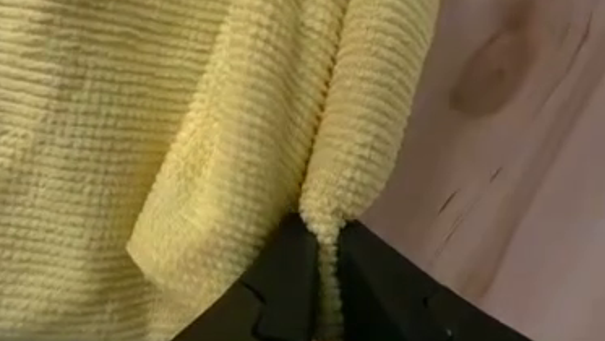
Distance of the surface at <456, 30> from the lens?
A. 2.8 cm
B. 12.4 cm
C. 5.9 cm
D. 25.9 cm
B.
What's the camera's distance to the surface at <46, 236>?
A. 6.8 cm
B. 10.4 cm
B.
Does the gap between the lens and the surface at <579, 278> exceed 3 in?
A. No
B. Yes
B.
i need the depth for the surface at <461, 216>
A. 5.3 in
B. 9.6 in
A.
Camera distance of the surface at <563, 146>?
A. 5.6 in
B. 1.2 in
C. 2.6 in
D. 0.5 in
A.
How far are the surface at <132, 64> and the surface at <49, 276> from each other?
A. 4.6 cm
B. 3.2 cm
A.
